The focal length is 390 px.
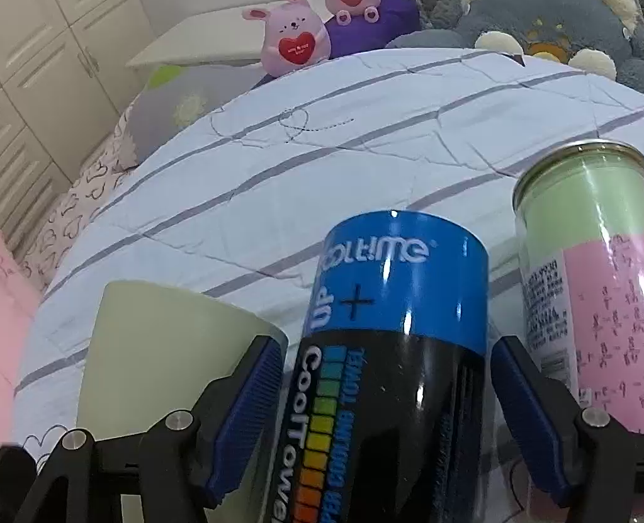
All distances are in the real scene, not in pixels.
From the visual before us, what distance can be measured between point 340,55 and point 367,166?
0.48 meters

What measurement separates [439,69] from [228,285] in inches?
8.67

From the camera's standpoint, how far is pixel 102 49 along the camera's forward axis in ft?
4.55

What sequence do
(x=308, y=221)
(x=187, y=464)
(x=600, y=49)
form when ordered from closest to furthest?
(x=187, y=464)
(x=308, y=221)
(x=600, y=49)

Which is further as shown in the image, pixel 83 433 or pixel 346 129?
pixel 346 129

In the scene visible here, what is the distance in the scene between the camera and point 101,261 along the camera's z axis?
0.787ft

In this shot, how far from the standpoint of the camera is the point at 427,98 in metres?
0.24

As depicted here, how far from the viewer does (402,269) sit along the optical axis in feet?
0.36

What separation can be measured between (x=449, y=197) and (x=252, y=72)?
33.48 inches

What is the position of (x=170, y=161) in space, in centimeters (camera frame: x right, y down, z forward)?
(-12.0, -7.6, 28.2)

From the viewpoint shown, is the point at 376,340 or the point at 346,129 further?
the point at 346,129

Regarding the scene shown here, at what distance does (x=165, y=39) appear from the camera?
4.138 ft

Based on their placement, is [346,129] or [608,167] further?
[346,129]

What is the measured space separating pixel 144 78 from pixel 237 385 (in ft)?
5.13

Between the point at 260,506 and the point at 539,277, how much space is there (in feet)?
0.40

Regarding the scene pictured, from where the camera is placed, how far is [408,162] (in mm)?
217

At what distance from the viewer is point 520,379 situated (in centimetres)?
8.2

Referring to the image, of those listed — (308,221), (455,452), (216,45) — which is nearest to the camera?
(455,452)

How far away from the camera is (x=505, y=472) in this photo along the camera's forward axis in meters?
0.12

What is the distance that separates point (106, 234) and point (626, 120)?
37.8 cm

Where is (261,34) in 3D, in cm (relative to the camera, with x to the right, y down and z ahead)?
(-19.8, -64.8, 98.4)

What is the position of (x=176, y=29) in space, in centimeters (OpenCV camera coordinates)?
(-63.5, -92.4, 130.8)

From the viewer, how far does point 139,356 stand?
0.11m
